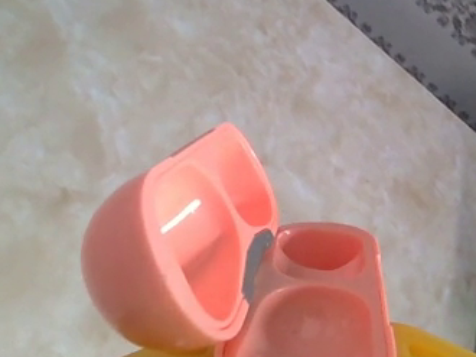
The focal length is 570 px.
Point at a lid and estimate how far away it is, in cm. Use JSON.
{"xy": [159, 259], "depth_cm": 5.7}
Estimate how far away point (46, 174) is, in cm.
36.4
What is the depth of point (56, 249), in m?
0.35
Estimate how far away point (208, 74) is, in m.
0.49
